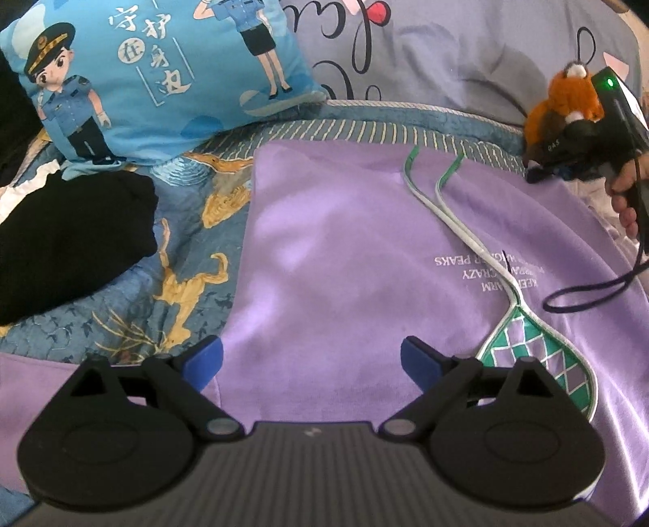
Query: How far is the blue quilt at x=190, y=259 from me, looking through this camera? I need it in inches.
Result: Its depth is about 11.7 in.
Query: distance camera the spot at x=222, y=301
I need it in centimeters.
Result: Its depth is about 22.6 cm.
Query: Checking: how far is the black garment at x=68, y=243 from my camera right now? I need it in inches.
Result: Estimated at 9.1 in.
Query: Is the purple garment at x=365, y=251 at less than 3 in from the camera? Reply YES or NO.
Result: NO
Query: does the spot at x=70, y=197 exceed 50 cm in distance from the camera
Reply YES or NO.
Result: NO
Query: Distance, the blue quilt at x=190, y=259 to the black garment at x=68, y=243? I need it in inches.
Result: Straight line: 5.4 in.
